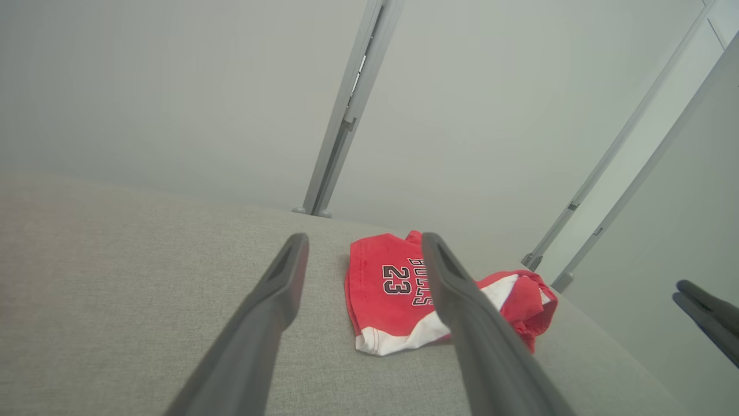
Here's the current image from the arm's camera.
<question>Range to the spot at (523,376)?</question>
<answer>About 2.2 inches</answer>
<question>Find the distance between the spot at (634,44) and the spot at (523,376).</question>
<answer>About 48.6 inches</answer>
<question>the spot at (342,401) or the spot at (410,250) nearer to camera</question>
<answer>The spot at (342,401)</answer>
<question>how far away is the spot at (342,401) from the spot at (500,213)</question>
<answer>About 37.1 inches</answer>
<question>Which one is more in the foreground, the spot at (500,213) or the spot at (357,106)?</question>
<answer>The spot at (357,106)</answer>
